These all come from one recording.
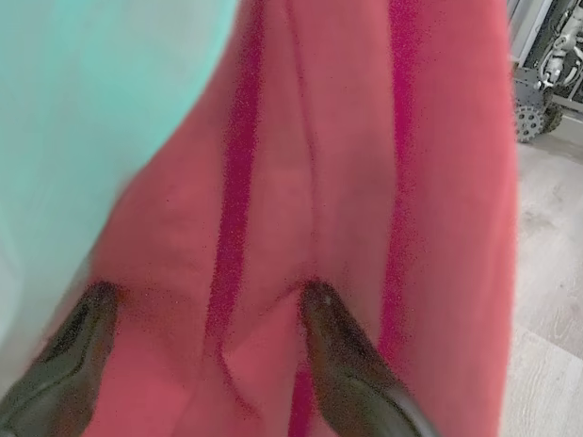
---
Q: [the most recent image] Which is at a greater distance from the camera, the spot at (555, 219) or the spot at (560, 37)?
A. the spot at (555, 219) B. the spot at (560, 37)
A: B
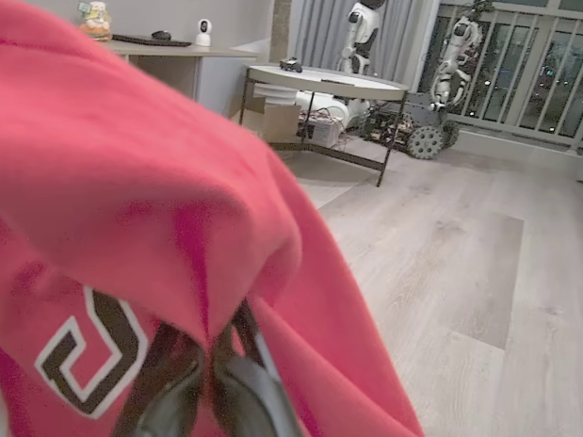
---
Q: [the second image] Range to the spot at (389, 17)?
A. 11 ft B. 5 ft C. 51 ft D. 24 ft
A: A
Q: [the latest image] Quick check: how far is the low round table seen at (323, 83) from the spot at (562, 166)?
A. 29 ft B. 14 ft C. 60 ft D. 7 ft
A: D
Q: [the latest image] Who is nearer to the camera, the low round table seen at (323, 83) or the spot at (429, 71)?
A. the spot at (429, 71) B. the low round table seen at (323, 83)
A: B
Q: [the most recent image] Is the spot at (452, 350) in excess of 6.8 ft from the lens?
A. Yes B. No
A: B
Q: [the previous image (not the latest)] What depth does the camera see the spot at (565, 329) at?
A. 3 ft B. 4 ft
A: B
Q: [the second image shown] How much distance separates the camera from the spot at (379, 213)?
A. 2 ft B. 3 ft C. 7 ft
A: C
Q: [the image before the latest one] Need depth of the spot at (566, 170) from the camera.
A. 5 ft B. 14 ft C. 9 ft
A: C
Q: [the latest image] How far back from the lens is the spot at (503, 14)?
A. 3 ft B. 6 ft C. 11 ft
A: C
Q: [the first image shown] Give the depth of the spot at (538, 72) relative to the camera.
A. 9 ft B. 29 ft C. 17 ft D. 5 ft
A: A
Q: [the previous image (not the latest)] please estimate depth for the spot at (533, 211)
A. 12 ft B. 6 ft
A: B
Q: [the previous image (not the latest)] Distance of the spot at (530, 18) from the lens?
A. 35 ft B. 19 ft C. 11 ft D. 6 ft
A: C
